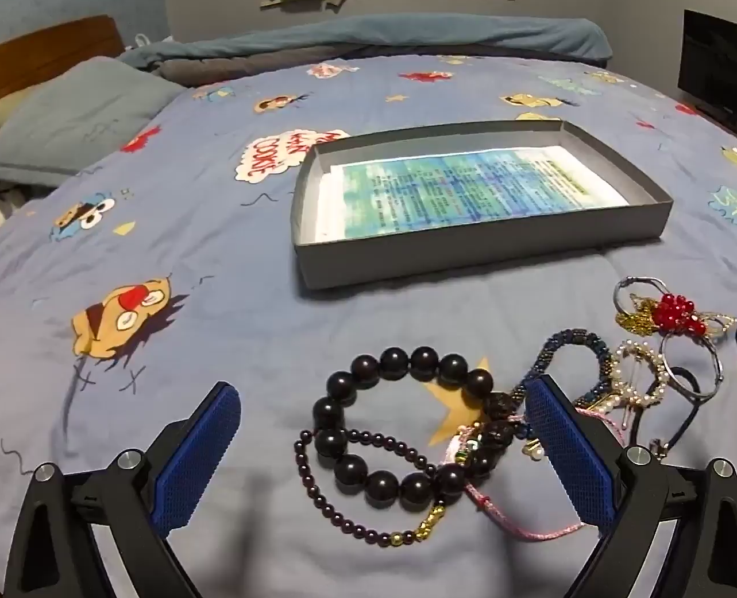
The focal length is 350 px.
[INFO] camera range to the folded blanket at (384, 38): 36.6 inches
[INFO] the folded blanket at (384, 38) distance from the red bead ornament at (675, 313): 46.1 inches
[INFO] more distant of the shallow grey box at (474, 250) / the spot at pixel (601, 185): The spot at pixel (601, 185)
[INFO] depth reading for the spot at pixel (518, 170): 12.4 inches
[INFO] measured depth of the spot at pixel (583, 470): 2.5 inches
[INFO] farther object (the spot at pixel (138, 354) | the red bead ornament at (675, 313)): The spot at pixel (138, 354)
